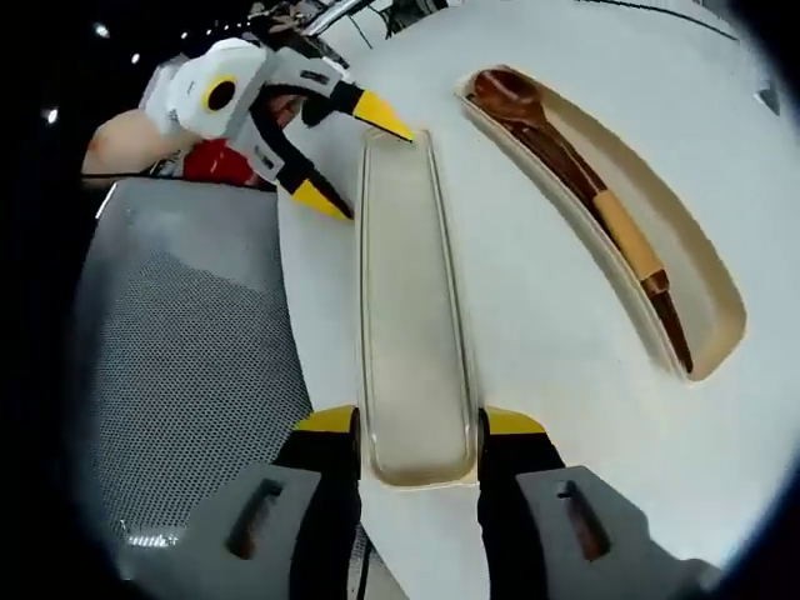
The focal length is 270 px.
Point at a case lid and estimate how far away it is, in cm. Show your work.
Position in the image: (410, 313)
Edges: (359, 310), (458, 307)
Apparent size = √((458 - 359)² + (310 - 307)²) = 99 px
True size ≈ 5.3 cm
Distance from the camera = focal length × true size / apparent size = 270 × 5.3 / 99 = 14.5 cm
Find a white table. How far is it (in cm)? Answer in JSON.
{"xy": [550, 349], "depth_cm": 11.2}
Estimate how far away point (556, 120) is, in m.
0.120
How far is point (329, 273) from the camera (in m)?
0.209
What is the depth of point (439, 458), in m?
0.109
